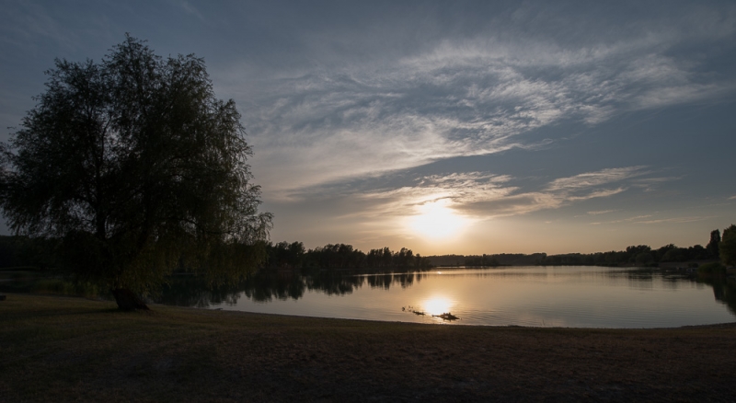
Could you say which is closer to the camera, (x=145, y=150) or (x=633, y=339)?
(x=633, y=339)

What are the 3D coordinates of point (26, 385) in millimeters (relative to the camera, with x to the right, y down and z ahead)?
(-6931, 3722, 8859)

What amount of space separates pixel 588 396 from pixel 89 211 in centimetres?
1793

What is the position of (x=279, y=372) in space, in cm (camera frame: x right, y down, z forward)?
(-188, 361, 924)

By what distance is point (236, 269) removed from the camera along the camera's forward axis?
1827 cm

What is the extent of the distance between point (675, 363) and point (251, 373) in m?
9.21

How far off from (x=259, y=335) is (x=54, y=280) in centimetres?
4088

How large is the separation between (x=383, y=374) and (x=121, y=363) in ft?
19.7

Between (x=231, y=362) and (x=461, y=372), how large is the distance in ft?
16.6

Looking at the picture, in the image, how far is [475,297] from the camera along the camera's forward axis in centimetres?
4609

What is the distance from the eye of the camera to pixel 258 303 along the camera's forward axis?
3931 cm

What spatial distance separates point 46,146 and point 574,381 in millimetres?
18614

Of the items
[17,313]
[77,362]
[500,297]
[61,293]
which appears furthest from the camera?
[500,297]

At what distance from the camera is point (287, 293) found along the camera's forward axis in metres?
52.8

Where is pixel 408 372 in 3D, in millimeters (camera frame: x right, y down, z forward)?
(853, 3556, 9102)

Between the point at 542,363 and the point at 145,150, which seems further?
the point at 145,150

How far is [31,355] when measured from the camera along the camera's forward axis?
10.6 m

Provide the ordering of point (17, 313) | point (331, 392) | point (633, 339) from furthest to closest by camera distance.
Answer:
1. point (17, 313)
2. point (633, 339)
3. point (331, 392)

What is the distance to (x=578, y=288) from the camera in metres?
55.5

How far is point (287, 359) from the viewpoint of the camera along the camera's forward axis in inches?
392

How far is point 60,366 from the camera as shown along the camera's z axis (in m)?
9.88

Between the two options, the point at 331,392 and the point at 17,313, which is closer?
the point at 331,392

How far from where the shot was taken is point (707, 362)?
9586mm
